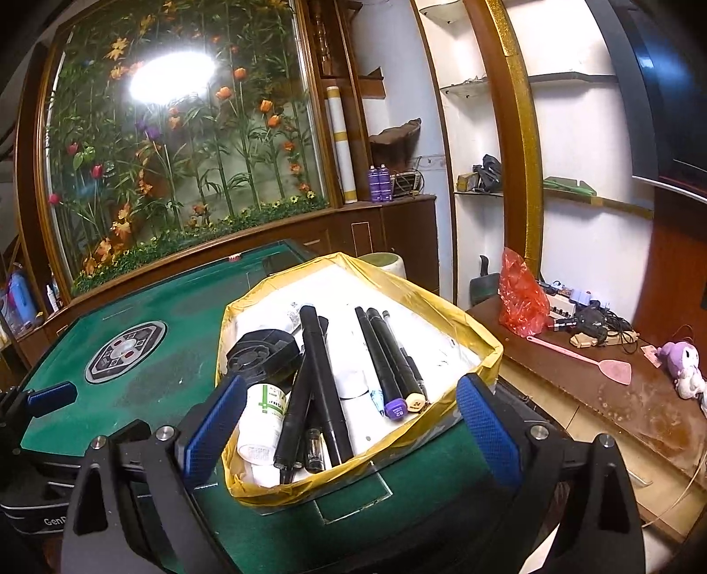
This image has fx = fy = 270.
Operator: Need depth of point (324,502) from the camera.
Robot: 13.2 centimetres.
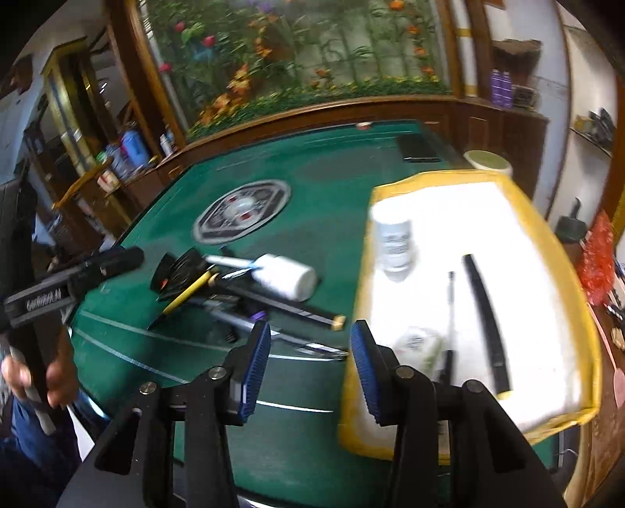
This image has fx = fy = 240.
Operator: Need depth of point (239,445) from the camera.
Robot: 14.8 centimetres.
